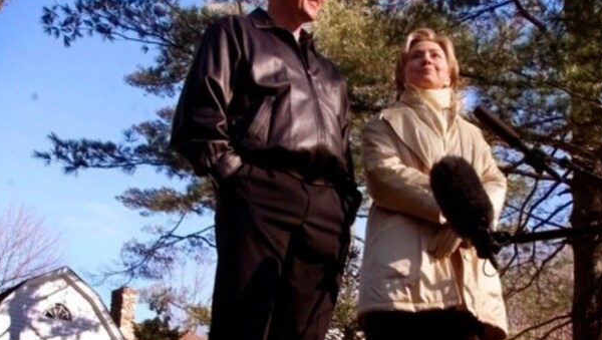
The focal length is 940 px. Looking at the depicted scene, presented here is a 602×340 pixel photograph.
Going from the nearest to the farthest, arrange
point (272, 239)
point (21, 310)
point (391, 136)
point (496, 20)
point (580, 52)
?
1. point (272, 239)
2. point (391, 136)
3. point (580, 52)
4. point (496, 20)
5. point (21, 310)

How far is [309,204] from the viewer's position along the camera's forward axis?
2415 millimetres

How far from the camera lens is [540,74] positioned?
7.22 m

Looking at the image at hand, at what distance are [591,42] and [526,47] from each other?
0.64m

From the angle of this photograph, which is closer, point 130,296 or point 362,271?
point 362,271

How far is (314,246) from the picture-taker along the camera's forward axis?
2409mm

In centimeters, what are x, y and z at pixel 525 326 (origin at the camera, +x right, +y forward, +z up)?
(256, 1079, -179)

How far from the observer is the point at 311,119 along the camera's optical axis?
2.53 m

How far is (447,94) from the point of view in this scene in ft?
9.57

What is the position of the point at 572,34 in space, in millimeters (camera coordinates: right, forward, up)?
(1966, 6842, 982)

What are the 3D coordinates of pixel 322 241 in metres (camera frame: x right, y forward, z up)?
(0.06, 2.43, -0.18)

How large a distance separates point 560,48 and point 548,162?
4845mm

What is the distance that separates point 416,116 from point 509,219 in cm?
720

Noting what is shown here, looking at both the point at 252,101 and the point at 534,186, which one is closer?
the point at 252,101

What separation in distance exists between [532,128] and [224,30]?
5848 millimetres

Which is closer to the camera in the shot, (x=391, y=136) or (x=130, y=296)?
(x=391, y=136)

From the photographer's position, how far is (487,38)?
26.7 ft

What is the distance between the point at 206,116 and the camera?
92.6 inches

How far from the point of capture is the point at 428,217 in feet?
8.38

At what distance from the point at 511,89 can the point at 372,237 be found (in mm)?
5174

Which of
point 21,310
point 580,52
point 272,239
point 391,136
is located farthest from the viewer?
point 21,310

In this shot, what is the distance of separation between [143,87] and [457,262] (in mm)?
11703

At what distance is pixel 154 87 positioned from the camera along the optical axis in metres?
13.6
